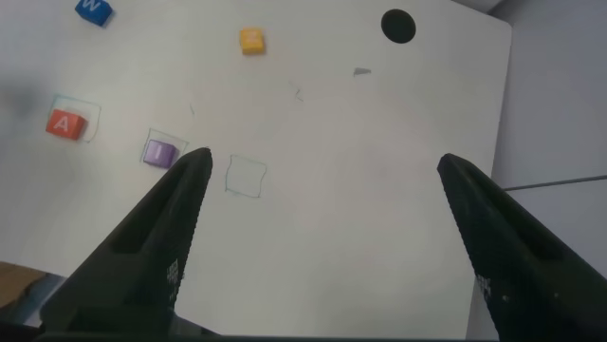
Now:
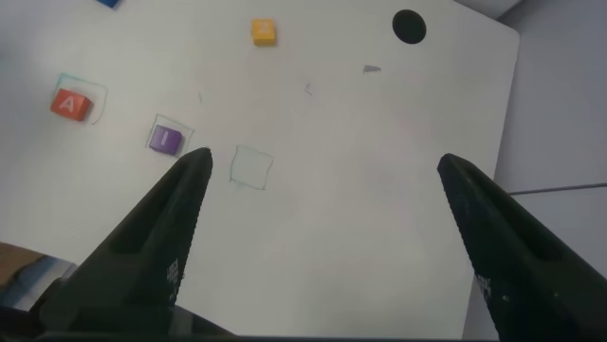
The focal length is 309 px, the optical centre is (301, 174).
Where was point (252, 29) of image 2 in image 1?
[240, 39]
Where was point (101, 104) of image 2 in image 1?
[94, 122]
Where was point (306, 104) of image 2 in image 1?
[298, 111]
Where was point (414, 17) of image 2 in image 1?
[403, 16]
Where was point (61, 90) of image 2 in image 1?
[55, 111]
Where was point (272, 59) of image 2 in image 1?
[262, 67]
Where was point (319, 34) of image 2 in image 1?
[307, 40]
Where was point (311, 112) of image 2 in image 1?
[303, 118]
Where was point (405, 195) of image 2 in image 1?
[402, 196]
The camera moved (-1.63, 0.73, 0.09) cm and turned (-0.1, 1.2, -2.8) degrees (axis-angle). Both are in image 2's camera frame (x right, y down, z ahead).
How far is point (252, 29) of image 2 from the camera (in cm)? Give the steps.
Same point in image 1: (240, 39)
Lens distortion: small
Corrected for the turn = (240, 39) rotated by (0.1, -1.2, 2.8) degrees = (240, 35)
Disparity in x = 240 - 252 = -12 px
Pixels from centre = 240 - 301 = -61 px
Depth = (focal length * move right - pixels from centre * move ahead) / disparity = (309 * (-1.63) - (-61) * 0.09) / (-12) = (-503.67 - (-5.49)) / (-12) = -498.18 / (-12) = 41.5 cm
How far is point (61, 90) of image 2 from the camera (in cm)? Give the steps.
Same point in image 1: (55, 111)
Lens distortion: small
Corrected for the turn = (55, 111) rotated by (0.1, -1.2, 2.8) degrees = (48, 97)
Disparity in x = 48 - 61 = -13 px
Pixels from centre = 48 - 301 = -253 px
Depth = (focal length * move right - pixels from centre * move ahead) / disparity = (309 * (-1.63) - (-253) * 0.09) / (-13) = (-503.67 - (-22.77)) / (-13) = -480.9 / (-13) = 37.0 cm
